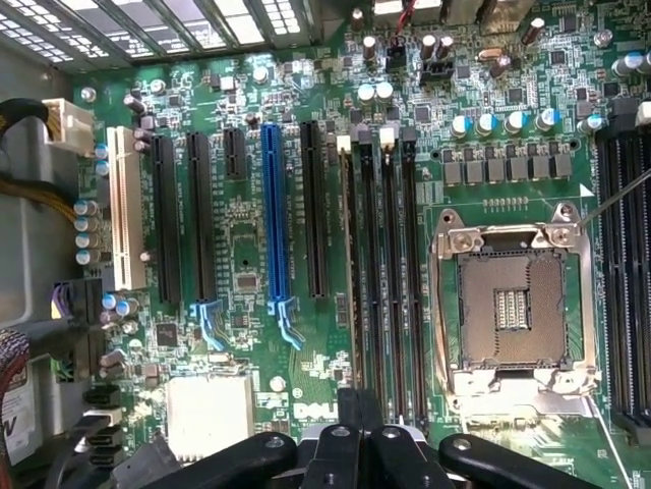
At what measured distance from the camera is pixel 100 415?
0.218 m

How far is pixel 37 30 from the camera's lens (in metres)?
0.184

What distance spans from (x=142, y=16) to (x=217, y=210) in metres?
0.096

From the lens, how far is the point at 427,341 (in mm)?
204

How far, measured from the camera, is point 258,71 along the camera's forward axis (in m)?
0.214

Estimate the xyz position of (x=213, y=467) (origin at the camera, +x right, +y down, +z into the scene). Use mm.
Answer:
(-23, 45, 82)

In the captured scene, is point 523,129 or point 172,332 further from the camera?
point 172,332

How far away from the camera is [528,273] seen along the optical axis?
0.197 metres

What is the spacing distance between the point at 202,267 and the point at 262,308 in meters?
0.038

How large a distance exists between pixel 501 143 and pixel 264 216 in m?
0.127

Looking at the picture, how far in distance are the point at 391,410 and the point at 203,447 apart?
0.102 meters

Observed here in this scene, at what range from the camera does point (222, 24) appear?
0.624 ft

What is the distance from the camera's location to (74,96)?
0.227m

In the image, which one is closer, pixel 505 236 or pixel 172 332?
pixel 505 236

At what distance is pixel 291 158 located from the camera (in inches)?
8.40

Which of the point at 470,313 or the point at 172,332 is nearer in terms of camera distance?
the point at 470,313

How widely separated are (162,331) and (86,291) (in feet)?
0.146

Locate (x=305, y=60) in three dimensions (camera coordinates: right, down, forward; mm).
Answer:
(-10, -100, 212)

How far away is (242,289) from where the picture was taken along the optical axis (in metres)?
0.217

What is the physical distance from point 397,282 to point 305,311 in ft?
0.165

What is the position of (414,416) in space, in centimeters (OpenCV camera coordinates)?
(4.6, 8.5, 20.4)
